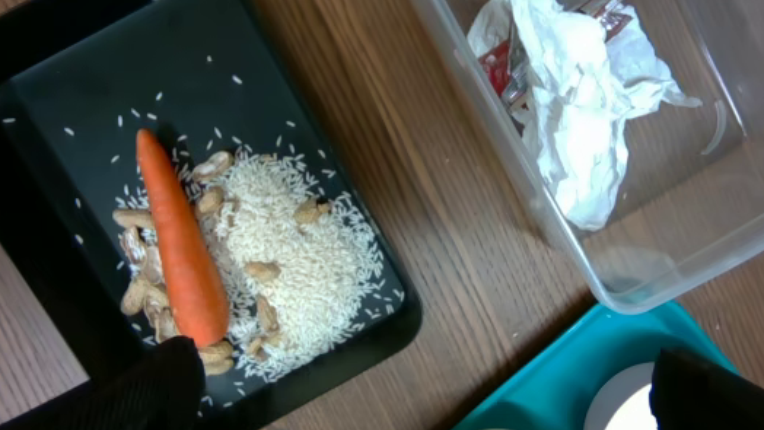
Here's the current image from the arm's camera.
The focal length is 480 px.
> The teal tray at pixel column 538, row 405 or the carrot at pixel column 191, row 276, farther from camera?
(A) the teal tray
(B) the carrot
(A)
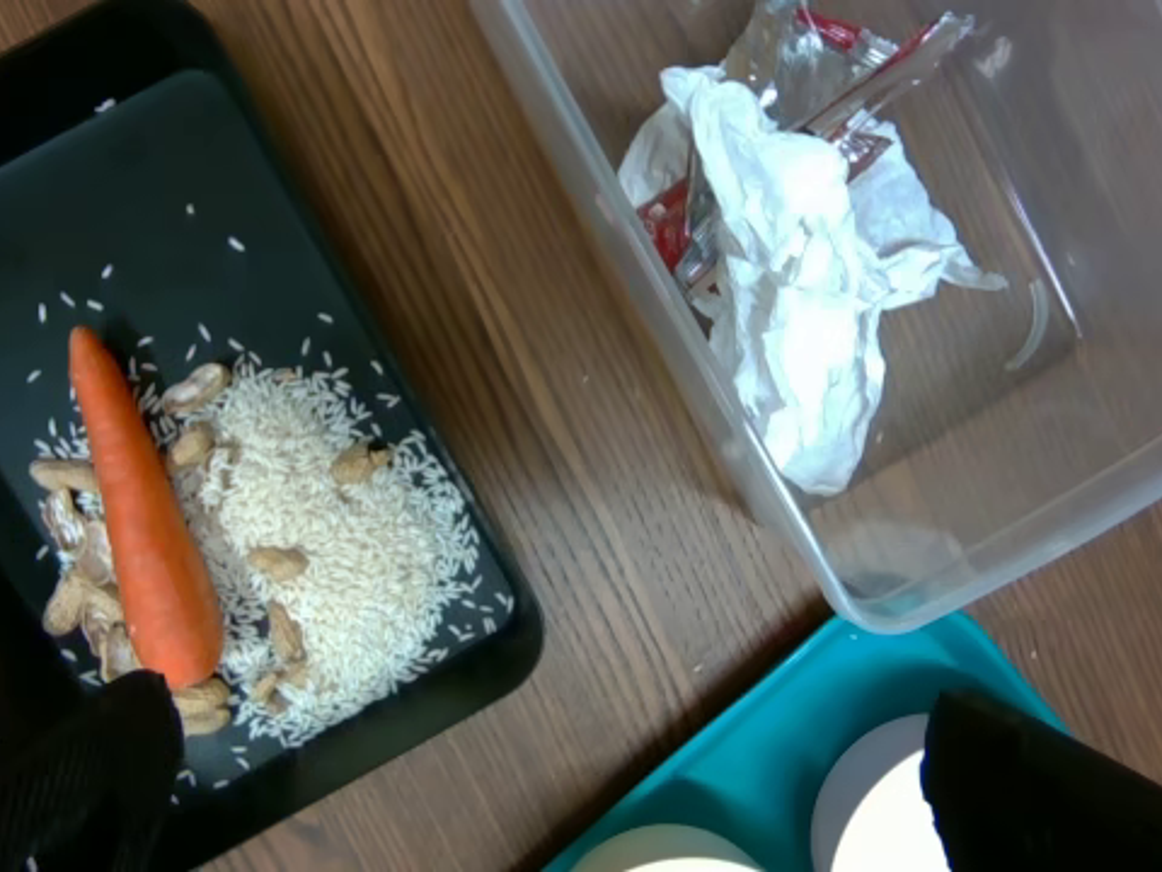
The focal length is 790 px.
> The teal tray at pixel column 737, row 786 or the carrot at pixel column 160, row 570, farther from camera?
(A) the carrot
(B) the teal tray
(B)
